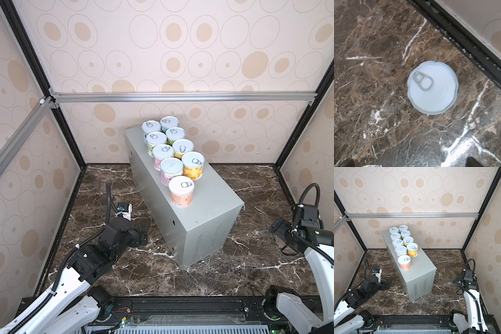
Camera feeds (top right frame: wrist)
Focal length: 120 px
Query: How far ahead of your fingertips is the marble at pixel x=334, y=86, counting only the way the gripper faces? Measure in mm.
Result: 185 mm
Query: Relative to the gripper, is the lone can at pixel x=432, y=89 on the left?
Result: no
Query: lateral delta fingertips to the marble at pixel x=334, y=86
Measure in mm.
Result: left by 167 mm
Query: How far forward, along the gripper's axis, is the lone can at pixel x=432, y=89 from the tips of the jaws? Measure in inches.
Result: 3.7 in
